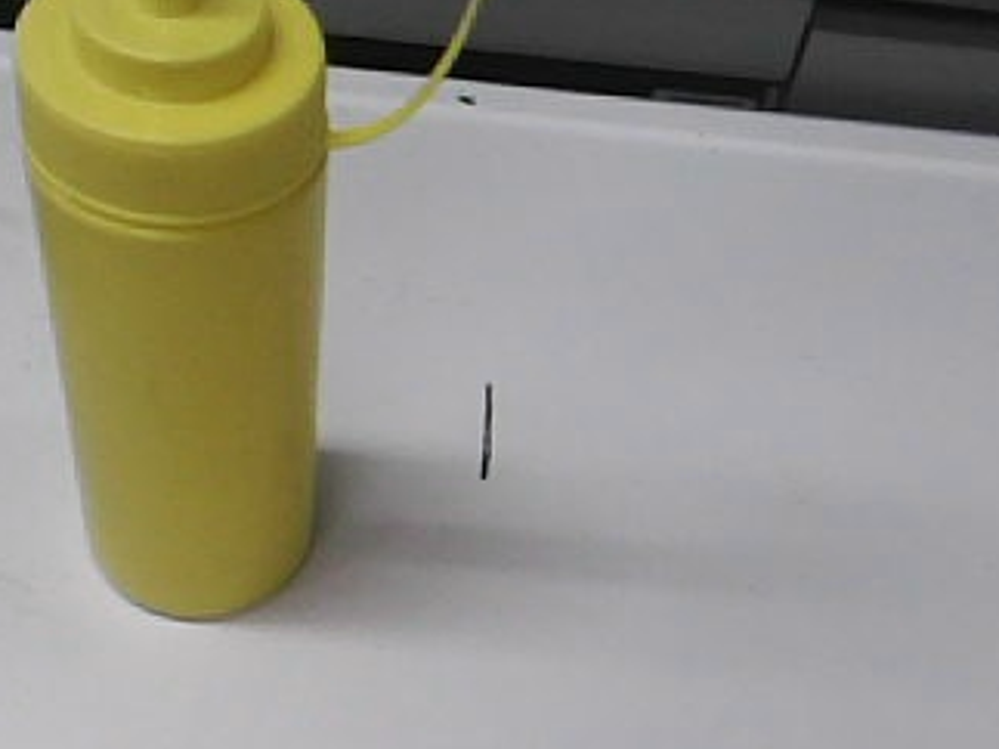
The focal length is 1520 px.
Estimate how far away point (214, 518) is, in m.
0.379
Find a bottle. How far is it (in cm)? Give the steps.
Pixel: (174, 122)
Opposite edges: (40, 238), (321, 225)
Span in the image = √((321 - 40)² + (238 - 225)²) = 281 px
True span ≈ 5.8 cm
Distance from the camera = focal length × true span / span in the image = 1520 × 5.8 / 281 = 31.4 cm
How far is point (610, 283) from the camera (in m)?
0.507
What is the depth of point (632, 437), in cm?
46.8
